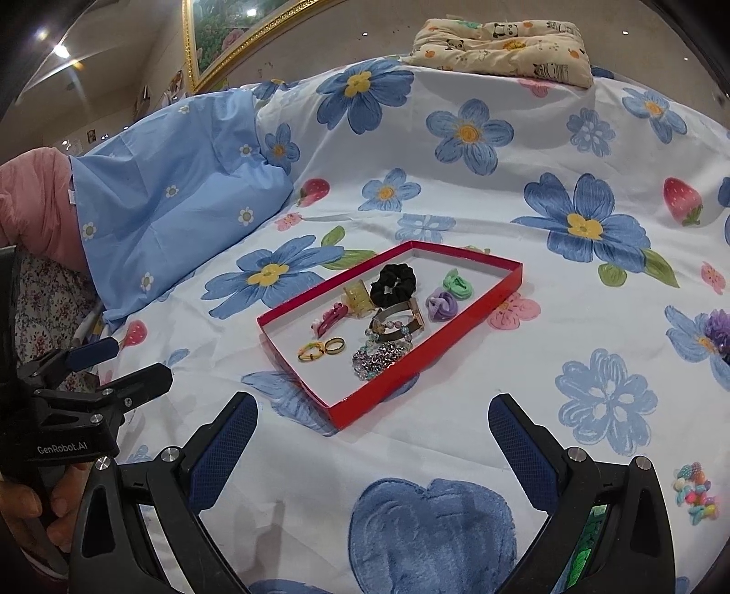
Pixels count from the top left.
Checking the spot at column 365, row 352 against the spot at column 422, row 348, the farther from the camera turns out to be the spot at column 365, row 352.
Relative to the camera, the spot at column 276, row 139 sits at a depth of 72.7 cm.
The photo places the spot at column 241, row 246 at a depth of 64.9 cm.
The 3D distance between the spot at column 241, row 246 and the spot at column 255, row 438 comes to 58.4 cm.
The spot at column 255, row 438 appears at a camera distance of 18.7 cm.
